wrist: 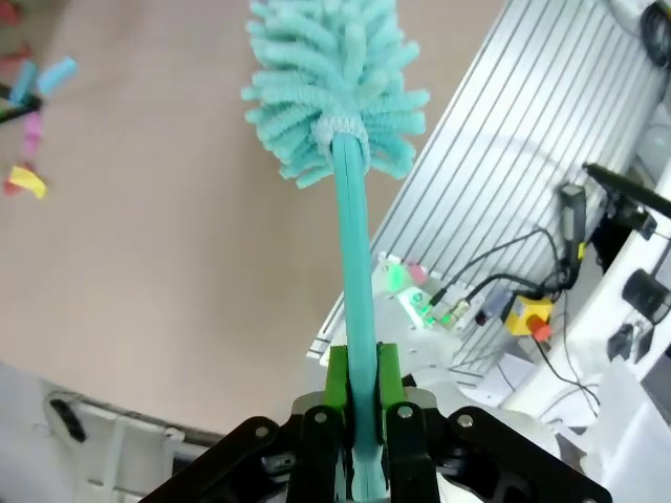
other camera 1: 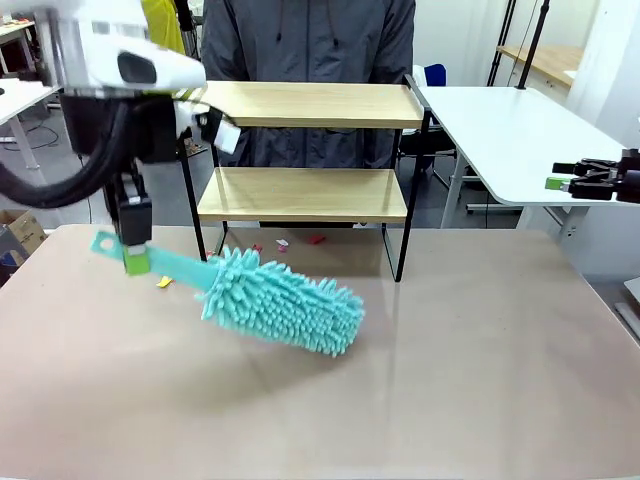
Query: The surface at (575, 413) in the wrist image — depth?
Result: It's 77.7 cm away.
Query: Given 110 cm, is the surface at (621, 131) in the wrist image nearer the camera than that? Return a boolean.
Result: true
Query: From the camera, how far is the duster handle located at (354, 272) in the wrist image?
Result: That's 12.5 cm.
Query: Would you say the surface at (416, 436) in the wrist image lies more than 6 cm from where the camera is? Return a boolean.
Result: true
